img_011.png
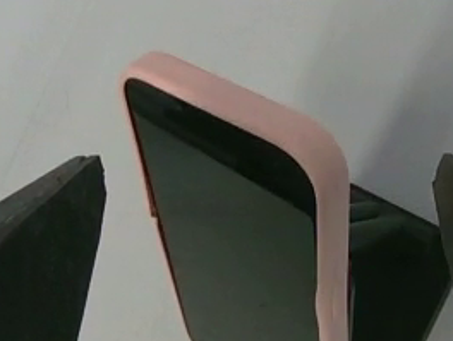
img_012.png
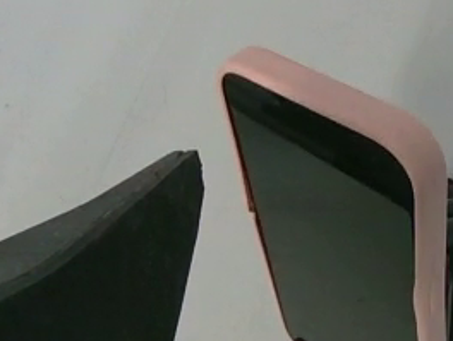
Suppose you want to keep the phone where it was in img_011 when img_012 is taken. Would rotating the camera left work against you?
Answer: yes
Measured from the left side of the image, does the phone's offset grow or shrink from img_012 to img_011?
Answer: shrink
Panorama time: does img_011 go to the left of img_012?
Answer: no
